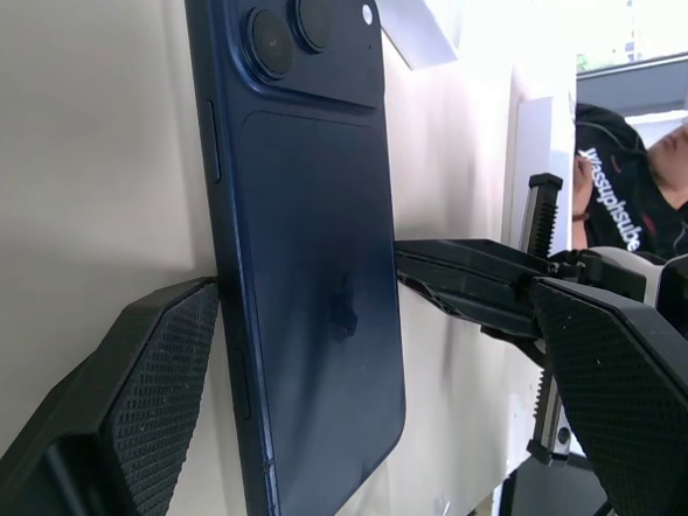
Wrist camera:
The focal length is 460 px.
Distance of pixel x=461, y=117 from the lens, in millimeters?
Estimated at 225 millimeters.

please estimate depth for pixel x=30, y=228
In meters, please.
The depth is 0.071 meters.

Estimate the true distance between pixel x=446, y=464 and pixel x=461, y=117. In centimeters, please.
My estimate is 17.0 centimeters.

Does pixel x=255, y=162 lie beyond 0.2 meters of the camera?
no

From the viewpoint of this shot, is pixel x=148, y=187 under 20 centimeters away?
yes

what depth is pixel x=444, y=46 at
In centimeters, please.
Its depth is about 16.4 centimeters.

